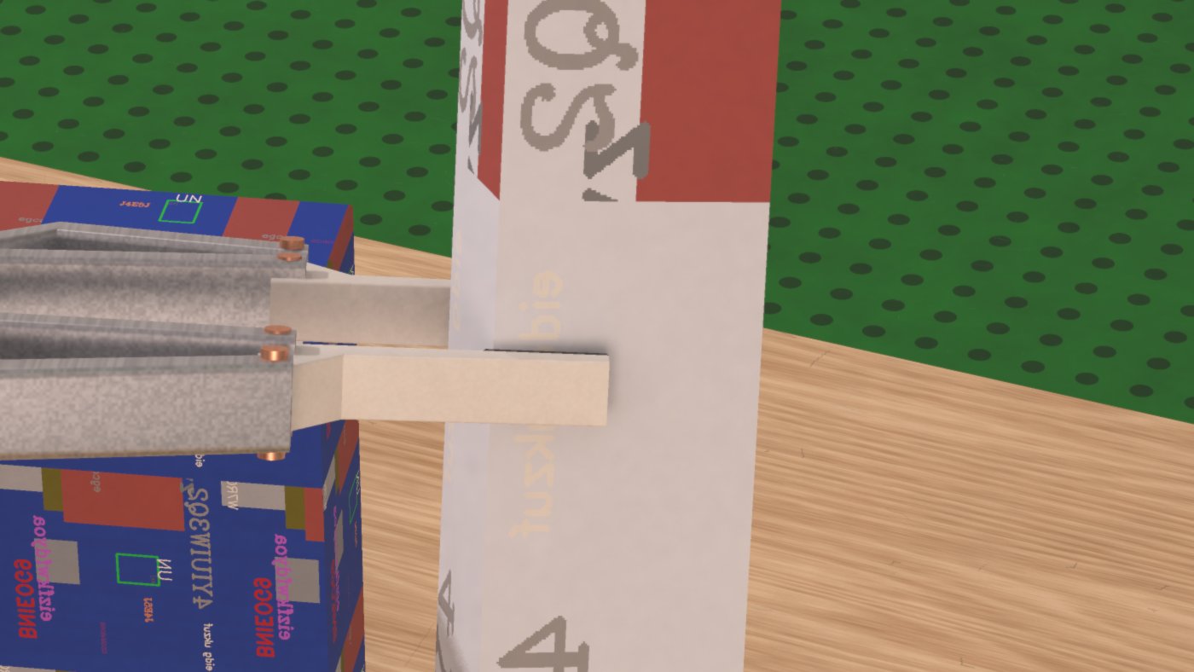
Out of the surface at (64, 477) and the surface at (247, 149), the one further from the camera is the surface at (247, 149).
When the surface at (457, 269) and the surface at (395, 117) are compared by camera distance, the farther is the surface at (395, 117).
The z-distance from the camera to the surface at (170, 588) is 93 cm.
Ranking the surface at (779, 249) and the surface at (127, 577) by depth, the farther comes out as the surface at (779, 249).
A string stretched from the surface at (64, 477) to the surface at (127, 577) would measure 3 cm.
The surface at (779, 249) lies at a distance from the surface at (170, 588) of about 200 cm.
